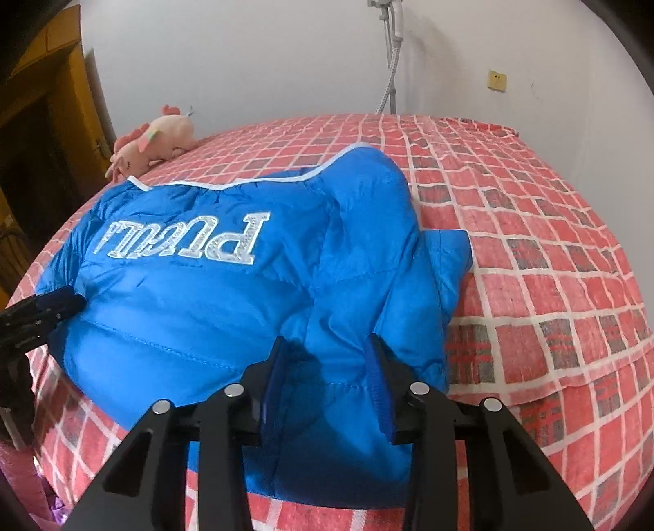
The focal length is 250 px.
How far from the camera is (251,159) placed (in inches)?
16.84

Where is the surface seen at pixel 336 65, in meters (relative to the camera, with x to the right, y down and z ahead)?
(0.042, -0.892, 0.768)

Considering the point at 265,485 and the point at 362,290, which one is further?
the point at 362,290

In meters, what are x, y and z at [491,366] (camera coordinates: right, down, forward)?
(0.109, 0.057, 0.133)

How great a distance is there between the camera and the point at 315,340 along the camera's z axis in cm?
12.6

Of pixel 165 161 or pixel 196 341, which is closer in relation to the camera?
pixel 196 341

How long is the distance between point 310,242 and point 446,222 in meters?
0.156

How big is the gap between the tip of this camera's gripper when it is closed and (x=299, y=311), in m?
0.026

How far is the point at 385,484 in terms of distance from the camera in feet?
0.253

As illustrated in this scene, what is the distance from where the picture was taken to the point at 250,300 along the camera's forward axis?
0.136 m

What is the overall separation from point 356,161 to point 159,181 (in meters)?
0.507

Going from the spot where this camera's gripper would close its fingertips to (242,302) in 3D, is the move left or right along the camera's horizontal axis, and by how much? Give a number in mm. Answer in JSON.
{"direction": "left", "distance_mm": 48}

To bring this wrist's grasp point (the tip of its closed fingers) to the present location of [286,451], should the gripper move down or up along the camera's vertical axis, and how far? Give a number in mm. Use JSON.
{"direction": "down", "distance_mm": 38}

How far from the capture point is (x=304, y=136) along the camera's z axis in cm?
49.5

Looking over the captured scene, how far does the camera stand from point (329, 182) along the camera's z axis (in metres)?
0.205

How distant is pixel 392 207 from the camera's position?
0.160m

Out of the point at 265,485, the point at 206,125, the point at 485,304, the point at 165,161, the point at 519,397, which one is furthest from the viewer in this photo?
the point at 206,125

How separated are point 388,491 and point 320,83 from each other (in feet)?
3.971

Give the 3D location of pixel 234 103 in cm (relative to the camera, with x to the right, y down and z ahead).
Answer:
(-45.7, -87.1, 96.3)

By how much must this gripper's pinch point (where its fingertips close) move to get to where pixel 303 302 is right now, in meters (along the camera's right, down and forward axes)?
(-0.014, -0.023, 0.013)

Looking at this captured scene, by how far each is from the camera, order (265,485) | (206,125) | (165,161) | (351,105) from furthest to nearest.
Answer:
(206,125)
(351,105)
(165,161)
(265,485)

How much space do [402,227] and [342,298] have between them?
0.058m

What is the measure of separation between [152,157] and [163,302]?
74.0 centimetres

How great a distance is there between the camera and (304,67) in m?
0.796

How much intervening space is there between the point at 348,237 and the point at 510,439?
0.144m

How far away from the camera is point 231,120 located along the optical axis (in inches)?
40.70

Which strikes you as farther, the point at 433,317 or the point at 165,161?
the point at 165,161
